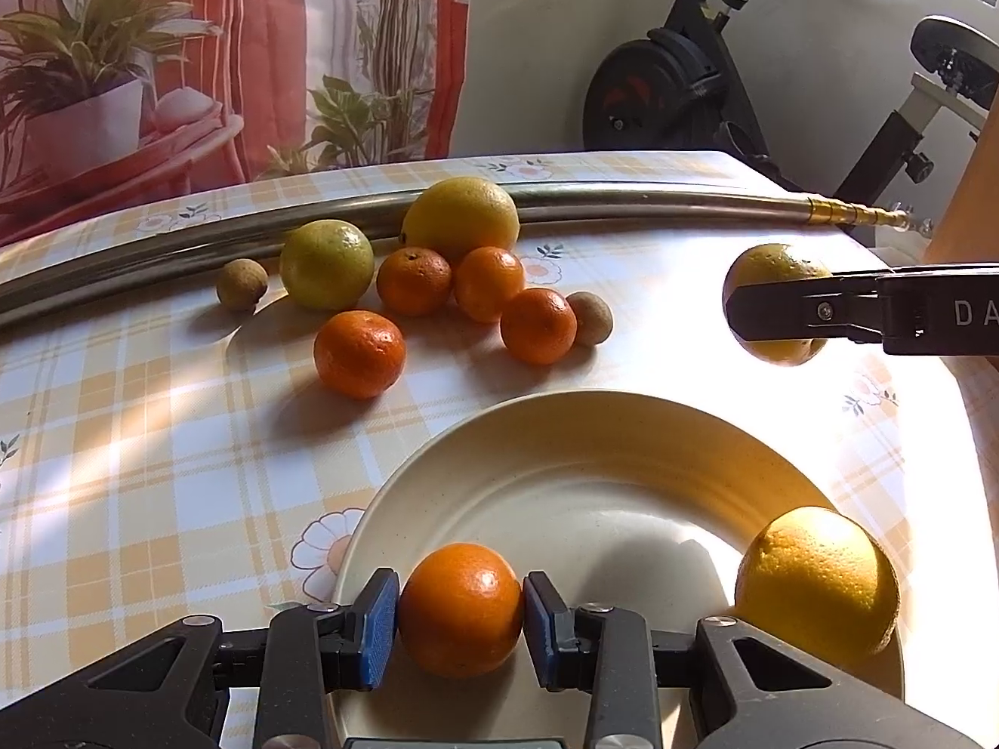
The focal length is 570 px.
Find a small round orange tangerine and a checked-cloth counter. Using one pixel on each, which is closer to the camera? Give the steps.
Small round orange tangerine: at (460, 607), depth ≈ 13.3 cm
Checked-cloth counter: at (90, 429), depth ≈ 21.5 cm
Depths: 13.3 < 21.5
Closer to the camera: small round orange tangerine
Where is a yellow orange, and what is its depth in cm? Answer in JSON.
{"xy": [819, 581], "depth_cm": 13.9}
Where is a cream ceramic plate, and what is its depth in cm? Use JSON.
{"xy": [619, 452], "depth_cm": 21.7}
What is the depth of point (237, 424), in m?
0.225
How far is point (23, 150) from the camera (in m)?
0.377
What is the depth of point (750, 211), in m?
0.407
